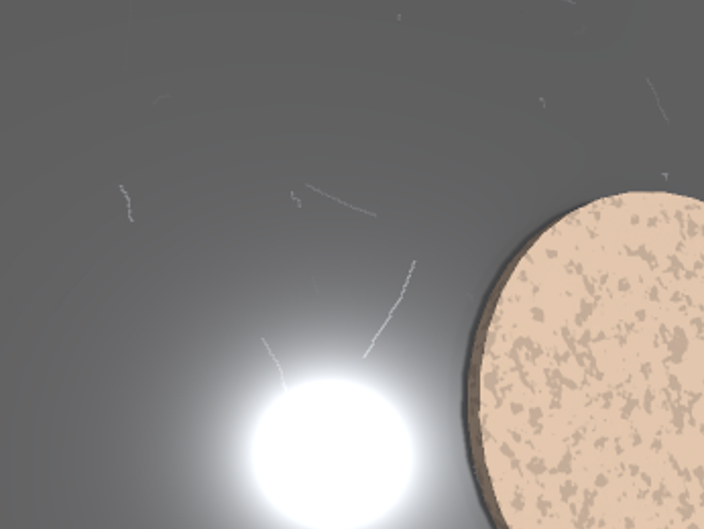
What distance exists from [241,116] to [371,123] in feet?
0.09

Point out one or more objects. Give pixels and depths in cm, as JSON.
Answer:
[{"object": "coaster", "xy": [664, 426], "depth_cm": 14.0}]

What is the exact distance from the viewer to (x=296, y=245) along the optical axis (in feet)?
0.40

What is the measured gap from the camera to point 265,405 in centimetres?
11.3

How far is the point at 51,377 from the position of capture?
100 millimetres

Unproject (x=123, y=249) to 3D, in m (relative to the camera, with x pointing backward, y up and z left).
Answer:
(-0.110, 0.003, 0.040)

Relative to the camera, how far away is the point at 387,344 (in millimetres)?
125

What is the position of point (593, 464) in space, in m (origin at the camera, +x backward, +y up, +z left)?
(-0.131, -0.040, -0.047)

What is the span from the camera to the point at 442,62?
14.6cm

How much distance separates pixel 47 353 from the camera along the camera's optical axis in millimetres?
101

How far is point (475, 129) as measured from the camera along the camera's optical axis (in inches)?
5.71

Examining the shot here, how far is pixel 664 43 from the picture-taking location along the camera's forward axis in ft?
0.56
